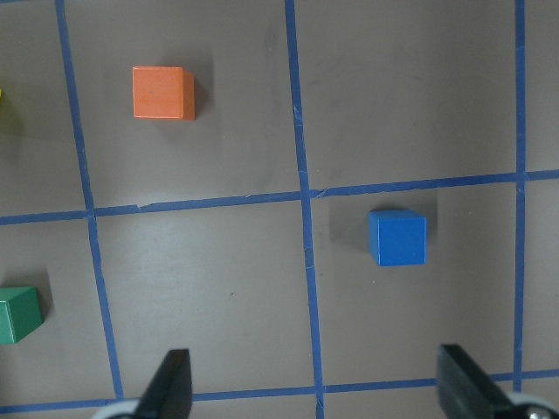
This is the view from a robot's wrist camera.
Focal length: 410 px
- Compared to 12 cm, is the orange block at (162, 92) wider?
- No
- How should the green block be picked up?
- Centre the gripper over it first, then grip it gently by two opposite sides.
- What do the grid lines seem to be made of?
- They look like strips of tape.
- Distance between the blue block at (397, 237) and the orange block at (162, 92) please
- 27.2 cm
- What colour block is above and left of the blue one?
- Orange
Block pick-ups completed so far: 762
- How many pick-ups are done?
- 762 pick-ups
